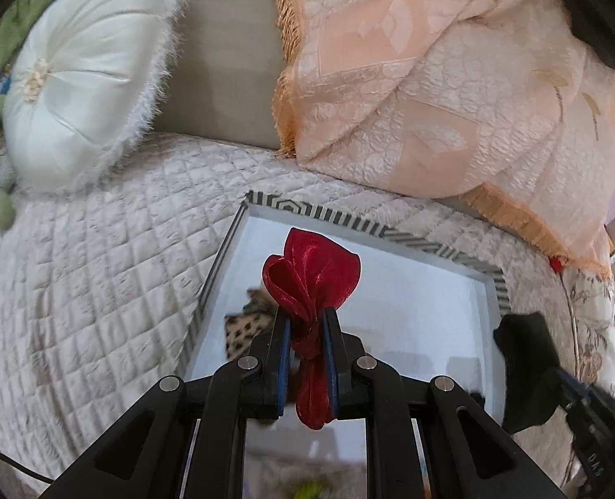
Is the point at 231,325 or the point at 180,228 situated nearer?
the point at 231,325

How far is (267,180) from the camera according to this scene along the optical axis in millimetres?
319

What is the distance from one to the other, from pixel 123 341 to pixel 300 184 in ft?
0.90

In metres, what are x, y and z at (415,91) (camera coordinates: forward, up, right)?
(0.253, 0.197, 0.134)

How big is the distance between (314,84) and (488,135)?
0.23 m

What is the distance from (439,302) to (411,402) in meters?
0.23

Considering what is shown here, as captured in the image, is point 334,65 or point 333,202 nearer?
point 334,65

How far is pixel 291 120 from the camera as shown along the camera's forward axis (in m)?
0.30

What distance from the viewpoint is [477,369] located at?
0.22 meters

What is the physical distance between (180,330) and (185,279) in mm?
51

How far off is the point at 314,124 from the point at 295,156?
66 mm

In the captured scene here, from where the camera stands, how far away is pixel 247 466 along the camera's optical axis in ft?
0.47

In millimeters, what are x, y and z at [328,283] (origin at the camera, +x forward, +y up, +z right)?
(133, -18, 11)

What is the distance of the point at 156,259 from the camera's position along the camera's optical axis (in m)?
0.23

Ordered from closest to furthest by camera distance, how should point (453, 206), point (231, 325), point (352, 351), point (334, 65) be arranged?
point (352, 351) → point (231, 325) → point (334, 65) → point (453, 206)

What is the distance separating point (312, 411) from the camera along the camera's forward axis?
95 mm

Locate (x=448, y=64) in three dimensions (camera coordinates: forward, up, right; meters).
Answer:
(0.220, 0.232, 0.176)

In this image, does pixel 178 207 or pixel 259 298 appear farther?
pixel 178 207

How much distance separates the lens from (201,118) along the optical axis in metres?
0.35

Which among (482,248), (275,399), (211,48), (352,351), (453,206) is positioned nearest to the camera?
(275,399)

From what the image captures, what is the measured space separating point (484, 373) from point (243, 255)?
303mm

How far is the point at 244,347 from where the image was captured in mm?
184

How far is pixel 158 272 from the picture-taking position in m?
0.22
